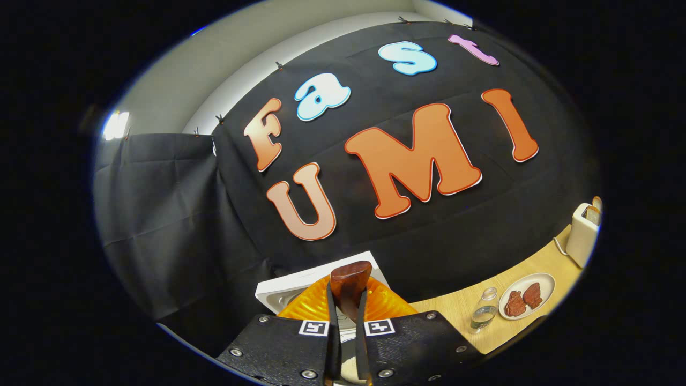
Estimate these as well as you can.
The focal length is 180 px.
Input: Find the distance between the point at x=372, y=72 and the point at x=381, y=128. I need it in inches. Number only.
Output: 10.9
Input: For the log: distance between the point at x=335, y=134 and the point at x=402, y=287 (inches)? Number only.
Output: 27.1
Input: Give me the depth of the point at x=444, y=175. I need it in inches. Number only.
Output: 17.7
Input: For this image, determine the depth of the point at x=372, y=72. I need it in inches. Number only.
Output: 18.3
